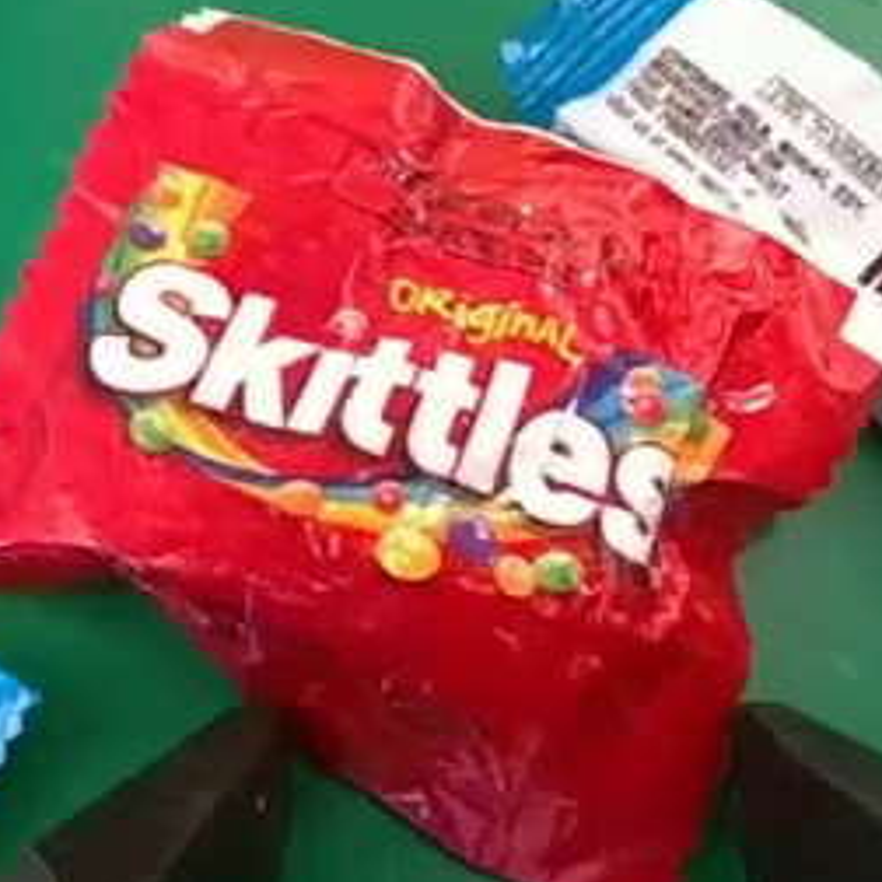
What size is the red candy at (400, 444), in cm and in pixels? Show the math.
True size ~ 6.9 cm
Edge pixels: (31, 269), (736, 604)
Apparent size = sqrt((736 - 31)**2 + (604 - 269)**2) = 781 px
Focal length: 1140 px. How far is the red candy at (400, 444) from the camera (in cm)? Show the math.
Depth = focal length * true size / apparent size = 1140 * 6.9 / 781 = 10.1 cm
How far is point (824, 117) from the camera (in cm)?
12.2
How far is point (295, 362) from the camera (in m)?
0.096
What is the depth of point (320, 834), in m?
0.108
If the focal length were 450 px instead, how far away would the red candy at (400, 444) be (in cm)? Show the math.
Depth = focal length * true size / apparent size = 450 * 6.9 / 781 = 4.0 cm
